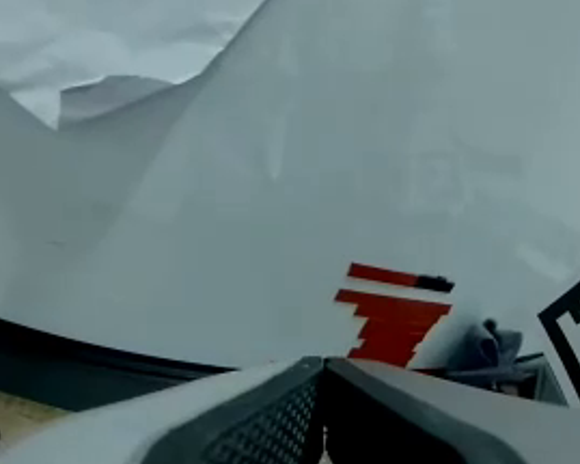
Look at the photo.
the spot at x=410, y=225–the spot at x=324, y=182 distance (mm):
68
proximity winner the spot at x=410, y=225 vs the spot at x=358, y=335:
spot at x=410, y=225
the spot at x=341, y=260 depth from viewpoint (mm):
201
